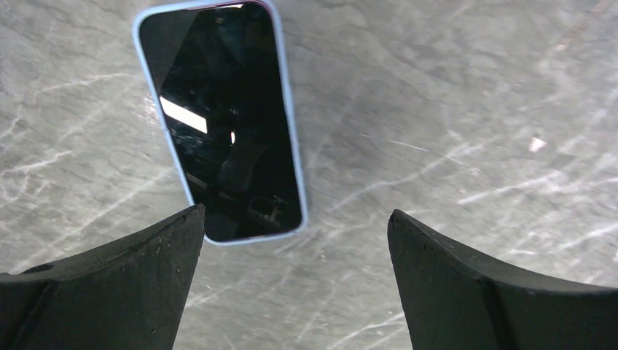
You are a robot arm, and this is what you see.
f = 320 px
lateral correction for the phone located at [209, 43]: Left.
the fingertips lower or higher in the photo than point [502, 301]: Higher.
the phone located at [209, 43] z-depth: 169 mm.
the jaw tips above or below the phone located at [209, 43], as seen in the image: Below.
